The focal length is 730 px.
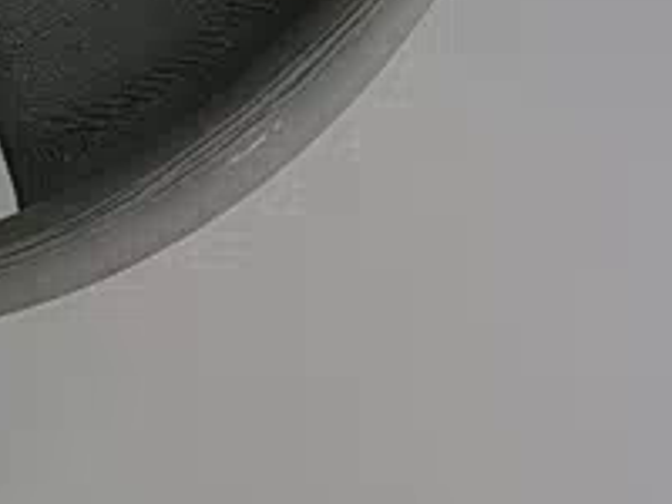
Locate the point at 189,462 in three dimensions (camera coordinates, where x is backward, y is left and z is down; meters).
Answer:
(-0.358, 0.075, 0.107)

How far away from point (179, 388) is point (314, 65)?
0.275m

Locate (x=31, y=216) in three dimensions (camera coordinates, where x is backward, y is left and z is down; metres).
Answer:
(-0.107, 0.047, -0.006)

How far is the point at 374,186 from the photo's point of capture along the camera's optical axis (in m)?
0.374

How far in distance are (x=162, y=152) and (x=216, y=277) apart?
10.07 inches

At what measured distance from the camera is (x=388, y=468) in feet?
1.227

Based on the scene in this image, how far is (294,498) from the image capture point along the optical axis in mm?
366

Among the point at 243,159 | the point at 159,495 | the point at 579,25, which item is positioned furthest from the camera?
the point at 579,25

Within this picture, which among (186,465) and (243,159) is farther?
(186,465)

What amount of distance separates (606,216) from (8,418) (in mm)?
319

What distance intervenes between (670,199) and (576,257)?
2.16 inches

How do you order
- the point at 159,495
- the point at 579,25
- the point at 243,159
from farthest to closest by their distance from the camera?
the point at 579,25 > the point at 159,495 > the point at 243,159

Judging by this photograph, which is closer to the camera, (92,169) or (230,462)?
(92,169)

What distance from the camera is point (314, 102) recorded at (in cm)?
11.5

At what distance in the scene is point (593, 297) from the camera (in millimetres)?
390

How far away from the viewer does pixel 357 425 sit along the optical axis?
372 mm

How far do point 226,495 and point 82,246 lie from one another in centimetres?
28.3

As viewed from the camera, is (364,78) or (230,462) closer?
(364,78)

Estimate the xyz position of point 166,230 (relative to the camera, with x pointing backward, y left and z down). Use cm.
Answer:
(-11.4, 2.7, -0.4)

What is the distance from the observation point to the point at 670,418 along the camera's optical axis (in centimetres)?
39.6

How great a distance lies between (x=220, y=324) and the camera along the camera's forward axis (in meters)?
0.362

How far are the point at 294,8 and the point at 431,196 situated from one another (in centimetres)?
25.0

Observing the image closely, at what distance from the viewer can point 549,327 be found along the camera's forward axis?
0.387m
